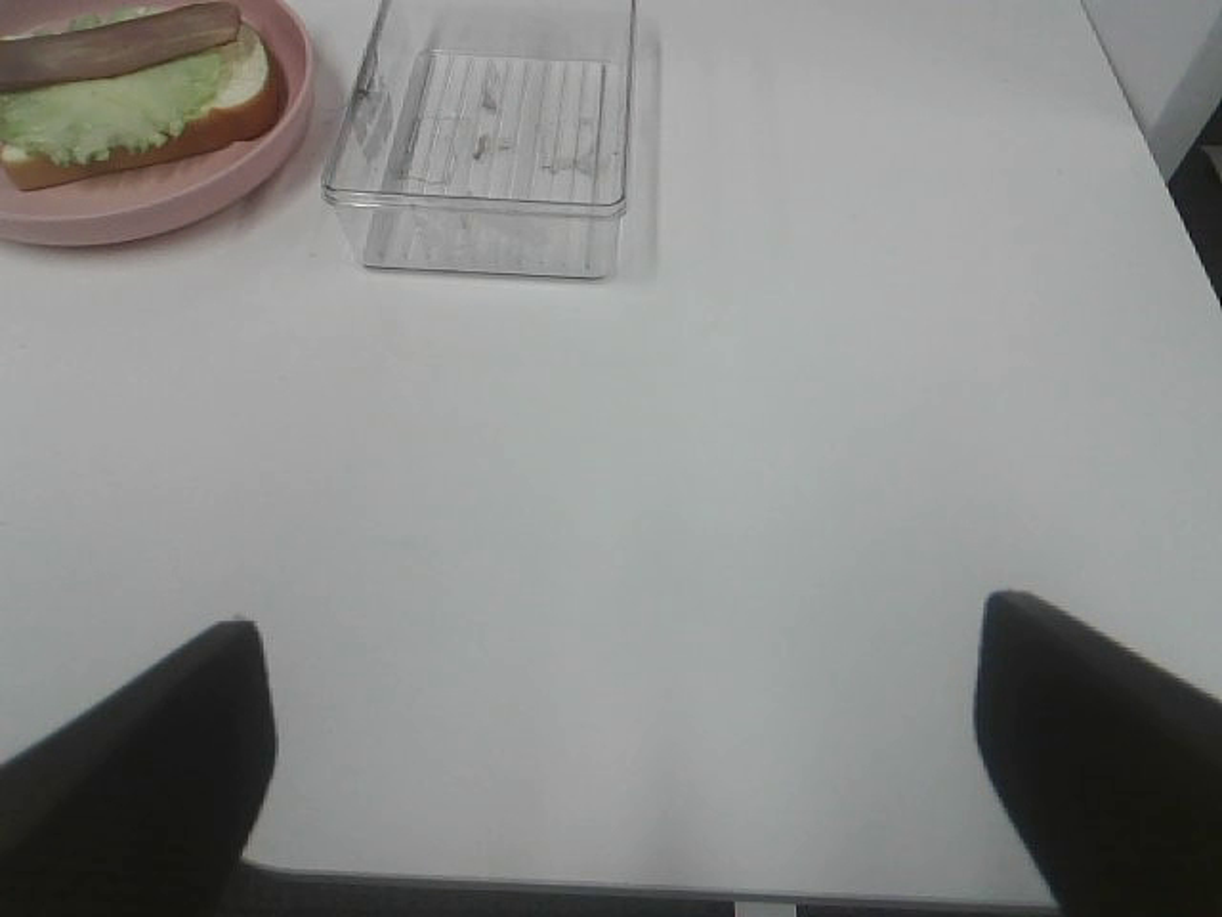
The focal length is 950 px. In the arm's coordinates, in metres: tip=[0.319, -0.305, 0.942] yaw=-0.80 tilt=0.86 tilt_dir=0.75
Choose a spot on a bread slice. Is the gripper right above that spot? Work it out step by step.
Bread slice: at (243, 109)
Spot straight below the gripper: (578, 840)
Gap right in the image ≈ -0.171 m
Gap up in the image ≈ 0.340 m
Image right, in the arm's axes = (cos(yaw), sin(yaw)) = (cos(-0.80), sin(-0.80)) = (0.697, -0.717)
Image up, in the arm's axes = (-sin(yaw), cos(yaw)) = (0.717, 0.697)
Move = gap right * image right + gap up * image up = -0.171 * (0.697, -0.717) + 0.340 * (0.717, 0.697) = (0.125, 0.360) m
Target = tip + move = (0.319, -0.305) + (0.125, 0.360) = (0.444, 0.055) m
Length of the move = sqrt(0.125^2 + 0.360^2) = 0.381 m
Lined up (within 0.02 m)? 0.381 >= 0.02, so no
